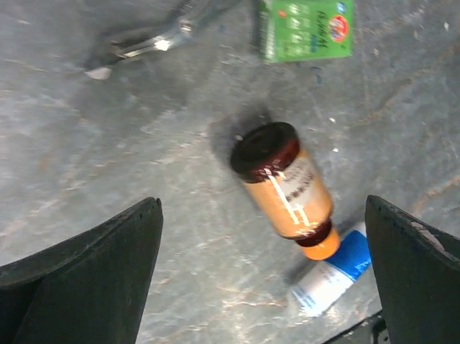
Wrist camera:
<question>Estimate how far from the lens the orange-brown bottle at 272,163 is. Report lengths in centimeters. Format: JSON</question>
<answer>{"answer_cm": 20.0}</answer>
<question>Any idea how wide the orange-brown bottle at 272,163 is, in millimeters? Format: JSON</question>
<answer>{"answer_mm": 40}</answer>
